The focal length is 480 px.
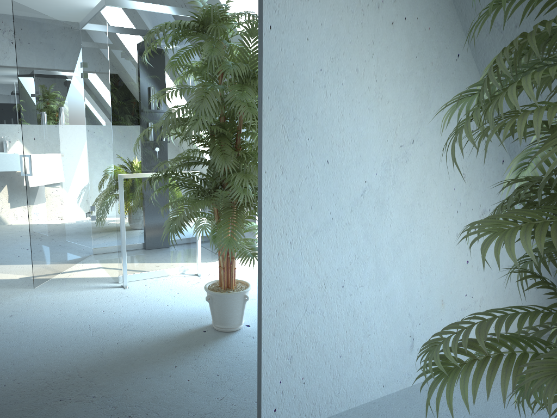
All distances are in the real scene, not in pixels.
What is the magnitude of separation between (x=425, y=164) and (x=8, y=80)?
1.61m

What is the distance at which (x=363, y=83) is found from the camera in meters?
1.88

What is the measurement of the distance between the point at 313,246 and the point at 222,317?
44cm

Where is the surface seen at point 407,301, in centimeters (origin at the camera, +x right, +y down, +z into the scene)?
(59, 42, 220)

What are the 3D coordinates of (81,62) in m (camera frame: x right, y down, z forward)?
(-0.56, -0.41, 1.36)

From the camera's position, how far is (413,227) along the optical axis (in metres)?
2.15

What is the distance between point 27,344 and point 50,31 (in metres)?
0.89

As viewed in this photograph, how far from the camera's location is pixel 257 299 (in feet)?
5.87

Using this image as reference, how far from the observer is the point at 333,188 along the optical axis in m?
1.88

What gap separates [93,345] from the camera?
1495 mm

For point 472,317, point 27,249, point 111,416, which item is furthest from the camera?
point 111,416

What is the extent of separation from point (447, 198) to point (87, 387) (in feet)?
5.51

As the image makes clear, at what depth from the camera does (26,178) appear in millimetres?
1332

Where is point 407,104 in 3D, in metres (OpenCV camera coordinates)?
(0.54, -0.44, 2.02)

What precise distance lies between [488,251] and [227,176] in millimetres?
1521

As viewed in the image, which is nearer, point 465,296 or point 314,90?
point 314,90

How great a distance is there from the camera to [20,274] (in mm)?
1359

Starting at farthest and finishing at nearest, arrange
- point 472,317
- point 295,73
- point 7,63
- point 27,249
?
1. point 295,73
2. point 27,249
3. point 7,63
4. point 472,317

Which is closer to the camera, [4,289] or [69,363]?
[4,289]

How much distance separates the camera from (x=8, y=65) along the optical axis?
127 cm

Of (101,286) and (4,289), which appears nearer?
(4,289)

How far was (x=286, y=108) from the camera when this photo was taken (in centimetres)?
172

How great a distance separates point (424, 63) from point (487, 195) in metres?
0.78
